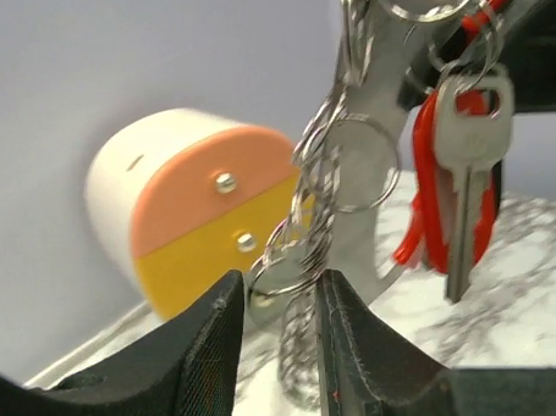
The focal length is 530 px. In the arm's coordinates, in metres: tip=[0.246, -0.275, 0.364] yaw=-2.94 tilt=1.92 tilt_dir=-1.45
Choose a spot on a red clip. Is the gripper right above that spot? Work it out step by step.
Red clip: pixel (428, 208)
Where the gripper would land: below the picture
Offset right in the picture ≈ 0.041 m
Offset up in the picture ≈ -0.014 m (as if seen from straight overhead; perspective puts the point's pixel above the landing spot)
Picture right, in the arm's axes = (cos(yaw), sin(yaw)) = (cos(-2.94), sin(-2.94)) = (-0.980, -0.200)
Picture up, in the arm's axes = (-sin(yaw), cos(yaw)) = (0.200, -0.980)
Move = offset right × picture right + offset up × picture up = 0.041 × (-0.980, -0.200) + (-0.014) × (0.200, -0.980) = (-0.043, 0.006) m
Goal = tip + move = (0.246, -0.275) + (-0.043, 0.006) = (0.203, -0.269) m
Length of the move = √((-0.043)² + 0.006²) = 0.043 m
Lined up (within 0.02 m)? 0.043 ≥ 0.02, so no
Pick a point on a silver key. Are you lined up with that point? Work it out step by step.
Silver key: pixel (471, 136)
Where the gripper would land: below the picture
Offset right in the picture ≈ 0.053 m
Offset up in the picture ≈ -0.010 m (as if seen from straight overhead; perspective puts the point's pixel above the landing spot)
Picture right, in the arm's axes = (cos(yaw), sin(yaw)) = (cos(-2.94), sin(-2.94)) = (-0.980, -0.200)
Picture up, in the arm's axes = (-sin(yaw), cos(yaw)) = (0.200, -0.980)
Move = offset right × picture right + offset up × picture up = 0.053 × (-0.980, -0.200) + (-0.010) × (0.200, -0.980) = (-0.054, -0.001) m
Goal = tip + move = (0.246, -0.275) + (-0.054, -0.001) = (0.192, -0.276) m
Length of the move = √((-0.054)² + (-0.001)²) = 0.054 m
Lined up (within 0.02 m)? 0.054 ≥ 0.02, so no
